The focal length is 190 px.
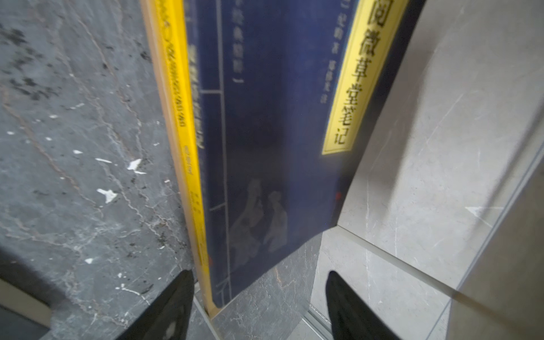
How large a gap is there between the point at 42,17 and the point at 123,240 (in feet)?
0.428

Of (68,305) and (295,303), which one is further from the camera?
(295,303)

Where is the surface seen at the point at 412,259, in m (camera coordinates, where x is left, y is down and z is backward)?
(-0.279, 0.151, -0.346)

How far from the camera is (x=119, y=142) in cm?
12.6

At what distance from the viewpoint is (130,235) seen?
14.8 centimetres

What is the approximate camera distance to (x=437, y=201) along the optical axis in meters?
0.299

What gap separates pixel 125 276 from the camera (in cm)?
15.4

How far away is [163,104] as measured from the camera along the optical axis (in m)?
0.112

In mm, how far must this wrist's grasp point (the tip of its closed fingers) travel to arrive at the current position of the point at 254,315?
301

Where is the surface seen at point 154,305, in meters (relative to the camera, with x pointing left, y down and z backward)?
(0.037, 0.046, -0.069)

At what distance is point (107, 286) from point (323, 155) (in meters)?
0.189

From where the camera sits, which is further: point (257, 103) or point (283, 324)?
point (283, 324)

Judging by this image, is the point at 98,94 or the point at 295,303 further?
the point at 295,303

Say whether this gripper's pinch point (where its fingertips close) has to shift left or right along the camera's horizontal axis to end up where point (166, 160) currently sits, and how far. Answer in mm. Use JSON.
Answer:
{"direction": "left", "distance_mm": 71}

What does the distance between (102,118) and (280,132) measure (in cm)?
10.8

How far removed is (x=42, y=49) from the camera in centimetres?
9.3

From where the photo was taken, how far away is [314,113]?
0.118m

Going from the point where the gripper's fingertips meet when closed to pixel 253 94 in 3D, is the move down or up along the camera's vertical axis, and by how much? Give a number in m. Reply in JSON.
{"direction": "up", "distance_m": 0.085}

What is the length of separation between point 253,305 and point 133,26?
35.9 centimetres

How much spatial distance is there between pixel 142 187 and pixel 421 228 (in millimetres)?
414

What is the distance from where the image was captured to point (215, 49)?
0.077 metres

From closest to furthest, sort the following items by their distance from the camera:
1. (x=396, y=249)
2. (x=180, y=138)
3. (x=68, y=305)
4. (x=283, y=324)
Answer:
(x=180, y=138)
(x=68, y=305)
(x=396, y=249)
(x=283, y=324)

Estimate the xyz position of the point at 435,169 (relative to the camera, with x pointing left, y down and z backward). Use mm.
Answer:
(-270, -1, -291)

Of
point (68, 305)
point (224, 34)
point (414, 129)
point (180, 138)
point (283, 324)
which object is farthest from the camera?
point (283, 324)

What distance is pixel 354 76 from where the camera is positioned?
119 millimetres

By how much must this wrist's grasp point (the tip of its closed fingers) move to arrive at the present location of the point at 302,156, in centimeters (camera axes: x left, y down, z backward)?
(-3.0, -5.9, -3.6)

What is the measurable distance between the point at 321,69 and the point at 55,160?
0.157 metres
